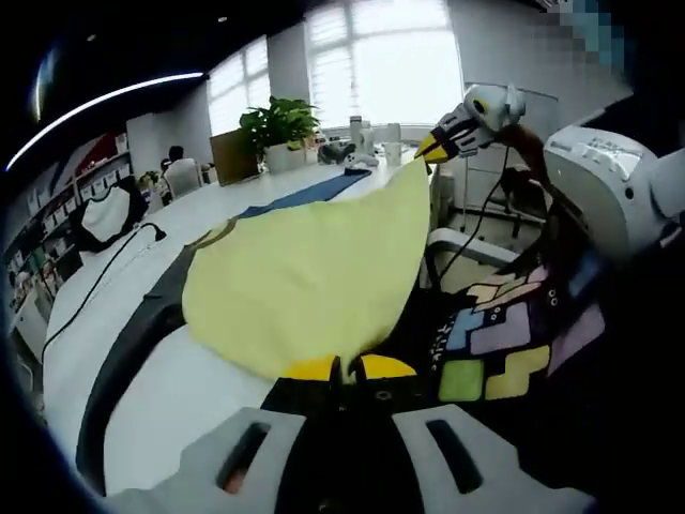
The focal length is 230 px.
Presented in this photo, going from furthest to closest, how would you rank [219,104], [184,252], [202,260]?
[219,104]
[184,252]
[202,260]

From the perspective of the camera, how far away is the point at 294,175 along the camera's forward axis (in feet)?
2.691

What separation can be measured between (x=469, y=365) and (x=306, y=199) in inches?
18.01

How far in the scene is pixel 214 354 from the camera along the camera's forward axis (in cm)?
16.6

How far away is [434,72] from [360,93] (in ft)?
2.796

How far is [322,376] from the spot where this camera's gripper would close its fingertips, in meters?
0.043

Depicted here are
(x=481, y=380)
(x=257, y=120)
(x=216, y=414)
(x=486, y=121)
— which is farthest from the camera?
(x=257, y=120)

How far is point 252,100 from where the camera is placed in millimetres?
2572

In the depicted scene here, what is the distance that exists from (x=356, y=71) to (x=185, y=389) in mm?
2763

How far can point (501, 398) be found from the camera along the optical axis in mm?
119

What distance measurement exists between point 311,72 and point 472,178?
2216 mm

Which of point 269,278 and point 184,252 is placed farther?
point 184,252

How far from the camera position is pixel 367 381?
79 millimetres

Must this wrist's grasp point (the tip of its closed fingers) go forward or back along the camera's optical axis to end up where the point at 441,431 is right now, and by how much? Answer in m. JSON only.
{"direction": "back", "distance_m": 0.076}

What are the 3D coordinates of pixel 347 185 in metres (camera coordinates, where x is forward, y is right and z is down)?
(0.576, -0.008, -0.181)

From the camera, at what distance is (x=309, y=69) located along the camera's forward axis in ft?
6.603

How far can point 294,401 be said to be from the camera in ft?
0.217

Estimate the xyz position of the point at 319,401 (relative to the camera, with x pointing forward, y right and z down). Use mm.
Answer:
(67, -11, 52)

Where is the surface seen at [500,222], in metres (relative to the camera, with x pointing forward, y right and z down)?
(1.835, 1.467, -0.313)

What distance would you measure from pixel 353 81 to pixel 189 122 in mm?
3781

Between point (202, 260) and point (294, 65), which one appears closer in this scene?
point (202, 260)

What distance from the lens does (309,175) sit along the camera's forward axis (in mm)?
777

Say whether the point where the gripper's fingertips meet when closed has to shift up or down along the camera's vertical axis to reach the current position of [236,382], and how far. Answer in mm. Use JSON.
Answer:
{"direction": "down", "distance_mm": 53}

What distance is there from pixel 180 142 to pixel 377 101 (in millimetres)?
4613

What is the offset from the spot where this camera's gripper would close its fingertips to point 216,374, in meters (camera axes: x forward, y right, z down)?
(0.024, -0.112, 0.053)

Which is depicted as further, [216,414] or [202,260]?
[202,260]

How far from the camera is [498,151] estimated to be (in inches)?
62.10
